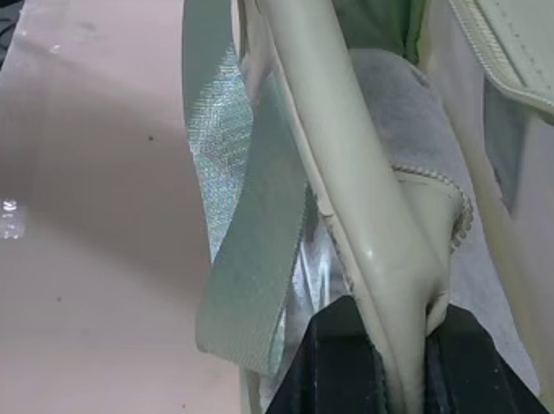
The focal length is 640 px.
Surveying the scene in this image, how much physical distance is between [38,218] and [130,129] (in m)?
0.062

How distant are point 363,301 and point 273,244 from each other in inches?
2.76

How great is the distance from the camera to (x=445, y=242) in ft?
0.287

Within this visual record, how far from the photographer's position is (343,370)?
6.9 cm

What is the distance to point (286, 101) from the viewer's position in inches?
3.87

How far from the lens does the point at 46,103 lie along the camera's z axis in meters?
0.313

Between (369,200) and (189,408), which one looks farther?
(189,408)

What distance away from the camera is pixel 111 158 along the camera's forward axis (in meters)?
0.288

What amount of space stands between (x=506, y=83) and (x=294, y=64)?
0.049m

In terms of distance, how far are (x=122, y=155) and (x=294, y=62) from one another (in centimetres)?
20.3

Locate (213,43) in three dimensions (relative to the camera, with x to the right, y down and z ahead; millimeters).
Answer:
(-17, -46, 185)

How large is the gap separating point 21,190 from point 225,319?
14.9cm

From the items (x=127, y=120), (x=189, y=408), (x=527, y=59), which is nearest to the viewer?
(x=527, y=59)

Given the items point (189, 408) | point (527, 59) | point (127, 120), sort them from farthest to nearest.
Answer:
1. point (127, 120)
2. point (189, 408)
3. point (527, 59)

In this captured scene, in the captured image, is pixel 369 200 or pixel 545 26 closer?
pixel 369 200

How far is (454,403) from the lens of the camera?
0.064m

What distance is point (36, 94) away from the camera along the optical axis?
0.316 meters

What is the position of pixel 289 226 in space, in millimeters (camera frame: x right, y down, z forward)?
(3, 4, 138)

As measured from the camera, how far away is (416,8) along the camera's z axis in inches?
8.09

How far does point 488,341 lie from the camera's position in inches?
2.88

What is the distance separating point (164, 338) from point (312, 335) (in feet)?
0.521

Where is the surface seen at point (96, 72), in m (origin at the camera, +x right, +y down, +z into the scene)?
(-0.089, -0.067, 0.330)

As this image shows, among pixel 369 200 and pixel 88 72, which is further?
pixel 88 72
